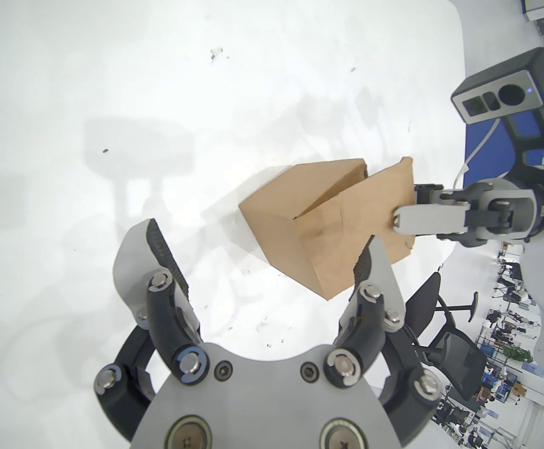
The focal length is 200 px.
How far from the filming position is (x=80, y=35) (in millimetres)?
112

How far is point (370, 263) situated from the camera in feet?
0.323

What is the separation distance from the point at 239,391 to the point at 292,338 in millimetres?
241

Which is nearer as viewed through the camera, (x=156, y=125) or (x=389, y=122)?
(x=156, y=125)

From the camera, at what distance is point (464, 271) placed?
3.203m

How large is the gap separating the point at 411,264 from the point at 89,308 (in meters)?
0.525

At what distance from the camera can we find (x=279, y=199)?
0.495ft

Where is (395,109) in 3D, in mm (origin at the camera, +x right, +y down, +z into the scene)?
(196, -181, 295)

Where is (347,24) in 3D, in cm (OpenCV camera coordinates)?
(9.6, -24.0, 22.0)

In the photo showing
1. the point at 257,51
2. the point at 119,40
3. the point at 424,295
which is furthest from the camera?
the point at 424,295

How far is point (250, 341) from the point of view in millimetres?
231

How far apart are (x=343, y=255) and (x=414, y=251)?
38.5cm

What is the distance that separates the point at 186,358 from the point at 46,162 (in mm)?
148

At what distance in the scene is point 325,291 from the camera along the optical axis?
14.6 cm

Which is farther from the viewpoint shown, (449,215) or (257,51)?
(257,51)

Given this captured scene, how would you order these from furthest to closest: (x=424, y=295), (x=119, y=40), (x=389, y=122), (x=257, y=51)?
(x=424, y=295), (x=389, y=122), (x=257, y=51), (x=119, y=40)

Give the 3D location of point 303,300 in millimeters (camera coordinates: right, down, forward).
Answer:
(50, 92, 264)

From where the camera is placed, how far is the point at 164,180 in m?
0.154

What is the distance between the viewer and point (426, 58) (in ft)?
1.046

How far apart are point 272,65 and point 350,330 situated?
222 mm

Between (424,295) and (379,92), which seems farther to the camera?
(424,295)

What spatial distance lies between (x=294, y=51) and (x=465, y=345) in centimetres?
196.5

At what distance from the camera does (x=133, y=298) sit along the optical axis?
75mm
